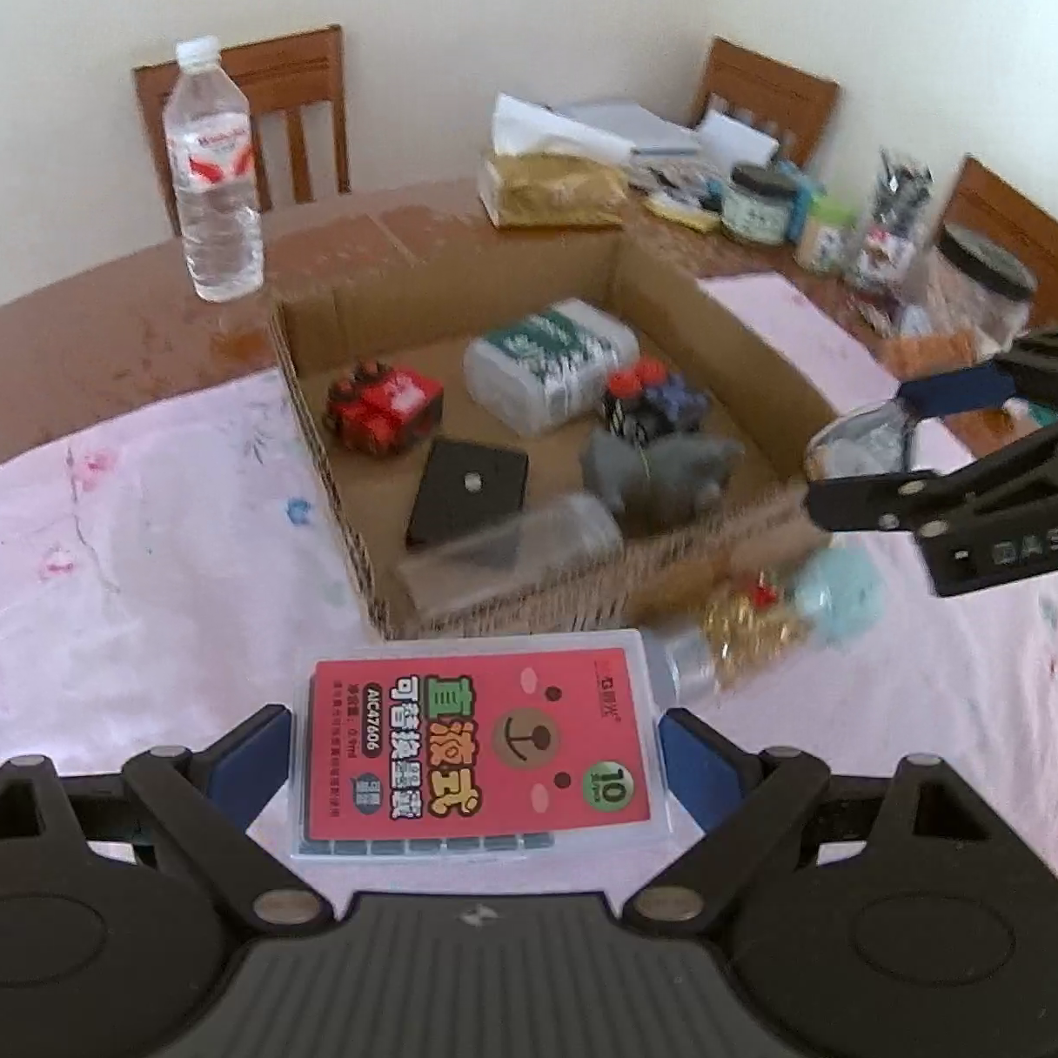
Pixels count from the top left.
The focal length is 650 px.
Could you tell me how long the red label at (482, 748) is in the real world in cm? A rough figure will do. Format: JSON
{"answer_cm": 8}
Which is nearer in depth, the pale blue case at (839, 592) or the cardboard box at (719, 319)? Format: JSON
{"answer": "pale blue case"}
